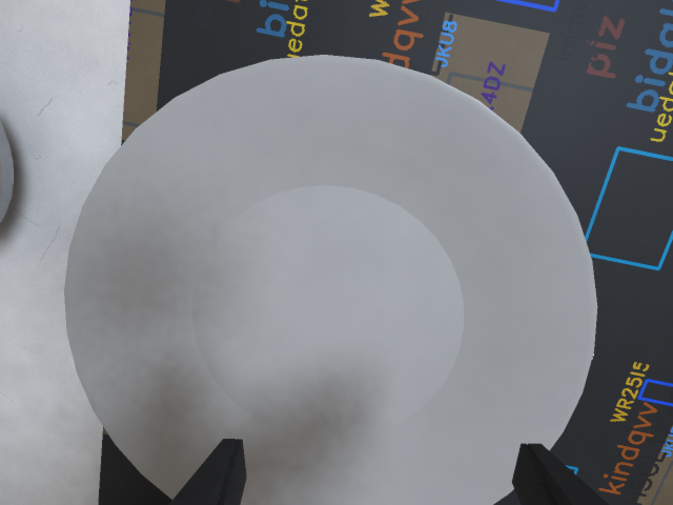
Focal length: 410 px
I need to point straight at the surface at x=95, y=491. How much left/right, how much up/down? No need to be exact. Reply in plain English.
Slide 15 cm to the left and 13 cm down.
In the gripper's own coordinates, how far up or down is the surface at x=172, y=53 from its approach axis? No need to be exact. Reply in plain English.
Approximately 10 cm up.
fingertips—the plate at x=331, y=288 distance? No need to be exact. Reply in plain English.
9 cm in a straight line.
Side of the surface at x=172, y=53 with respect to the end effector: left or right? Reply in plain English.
Pretty sure it's left.
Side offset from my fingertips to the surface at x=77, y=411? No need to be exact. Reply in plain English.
Estimate: 15 cm to the left.
